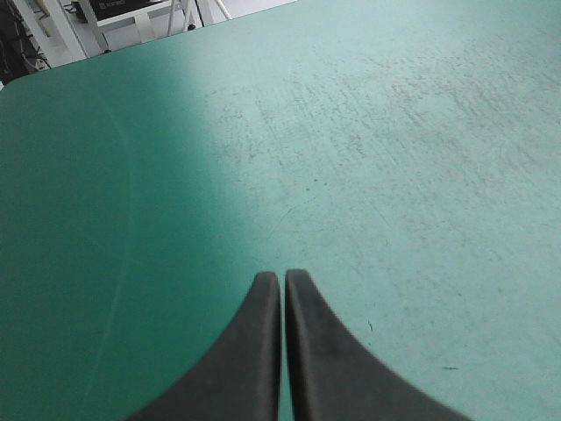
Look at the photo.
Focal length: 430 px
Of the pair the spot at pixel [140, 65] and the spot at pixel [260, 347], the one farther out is the spot at pixel [140, 65].
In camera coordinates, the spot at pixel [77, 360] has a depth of 30.8 cm.
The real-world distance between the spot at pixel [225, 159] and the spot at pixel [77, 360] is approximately 22.3 cm.
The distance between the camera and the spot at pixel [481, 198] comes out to 35.1 cm.
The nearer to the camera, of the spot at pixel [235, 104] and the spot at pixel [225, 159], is the spot at pixel [225, 159].
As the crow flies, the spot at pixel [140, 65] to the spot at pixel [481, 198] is 50.9 cm.
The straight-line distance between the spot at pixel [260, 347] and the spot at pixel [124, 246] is 32.9 cm.
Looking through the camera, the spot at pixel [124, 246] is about 38.1 cm away.
